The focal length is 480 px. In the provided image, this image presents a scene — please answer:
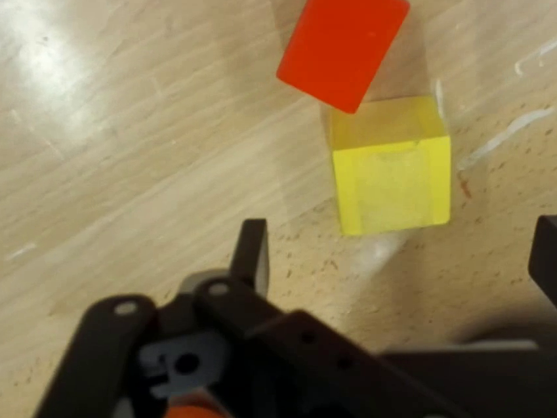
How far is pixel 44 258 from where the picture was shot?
243 millimetres

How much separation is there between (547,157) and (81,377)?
0.603 feet

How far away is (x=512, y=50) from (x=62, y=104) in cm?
18.1

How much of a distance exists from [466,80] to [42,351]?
24.8 cm

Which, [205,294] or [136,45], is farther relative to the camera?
[136,45]

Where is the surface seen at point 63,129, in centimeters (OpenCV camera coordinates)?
(-9.0, -3.4, 21.5)

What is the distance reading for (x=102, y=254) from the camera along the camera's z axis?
9.35 inches

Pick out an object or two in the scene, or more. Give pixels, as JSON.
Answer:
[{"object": "loose yellow block", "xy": [396, 184]}]

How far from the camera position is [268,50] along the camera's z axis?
188 mm

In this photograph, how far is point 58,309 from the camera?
0.834 feet

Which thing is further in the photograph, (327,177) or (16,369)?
(16,369)

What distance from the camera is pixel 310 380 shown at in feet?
0.271

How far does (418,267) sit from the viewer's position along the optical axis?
0.215 m

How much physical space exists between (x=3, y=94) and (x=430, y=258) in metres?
0.194

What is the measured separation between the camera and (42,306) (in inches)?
10.04

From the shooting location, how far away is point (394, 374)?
0.073m

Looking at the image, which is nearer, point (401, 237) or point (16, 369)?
point (401, 237)

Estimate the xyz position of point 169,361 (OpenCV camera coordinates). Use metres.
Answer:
(-0.024, 0.034, 0.110)
